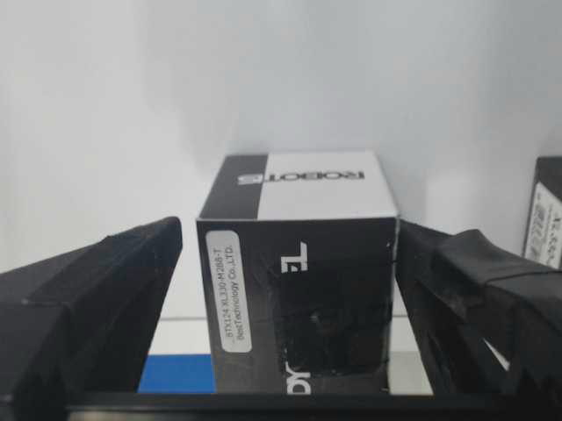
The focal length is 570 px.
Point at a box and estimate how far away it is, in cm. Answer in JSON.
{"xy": [297, 228], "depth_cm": 13.3}
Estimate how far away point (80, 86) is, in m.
0.184
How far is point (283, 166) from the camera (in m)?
0.172
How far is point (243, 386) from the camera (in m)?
0.159
